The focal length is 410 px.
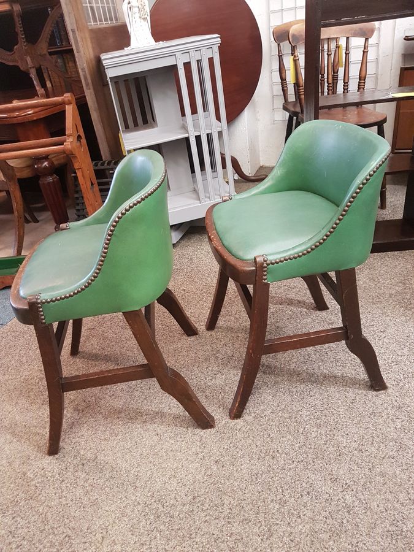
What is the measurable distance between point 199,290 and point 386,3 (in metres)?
1.34

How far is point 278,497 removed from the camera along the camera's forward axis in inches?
39.9

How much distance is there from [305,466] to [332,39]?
97.7 inches

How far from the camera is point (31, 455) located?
123 cm

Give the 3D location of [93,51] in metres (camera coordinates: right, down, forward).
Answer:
(-0.63, -1.24, 2.25)

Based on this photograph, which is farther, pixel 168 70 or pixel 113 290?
pixel 168 70

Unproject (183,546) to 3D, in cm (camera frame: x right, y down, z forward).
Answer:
(-6, 63, 95)

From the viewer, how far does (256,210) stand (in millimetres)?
1238

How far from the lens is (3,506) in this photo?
3.59 feet

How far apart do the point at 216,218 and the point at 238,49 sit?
187 centimetres

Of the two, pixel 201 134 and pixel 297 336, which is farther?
pixel 201 134

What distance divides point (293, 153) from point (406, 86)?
5.51 ft

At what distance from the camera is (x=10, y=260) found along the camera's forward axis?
7.00 feet

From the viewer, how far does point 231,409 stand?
1246 millimetres

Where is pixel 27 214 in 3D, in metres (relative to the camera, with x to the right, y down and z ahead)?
(-1.35, -0.46, 3.05)

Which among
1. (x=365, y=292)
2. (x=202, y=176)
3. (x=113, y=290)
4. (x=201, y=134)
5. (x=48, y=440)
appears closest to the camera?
(x=113, y=290)

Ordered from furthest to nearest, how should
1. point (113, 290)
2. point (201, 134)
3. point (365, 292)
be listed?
point (201, 134)
point (365, 292)
point (113, 290)

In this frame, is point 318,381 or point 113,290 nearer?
point 113,290

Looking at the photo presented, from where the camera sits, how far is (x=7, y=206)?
338 cm

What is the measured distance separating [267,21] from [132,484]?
283 cm

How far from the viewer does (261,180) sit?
2898 millimetres

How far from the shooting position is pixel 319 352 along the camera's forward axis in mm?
1454

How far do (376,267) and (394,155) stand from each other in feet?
2.42
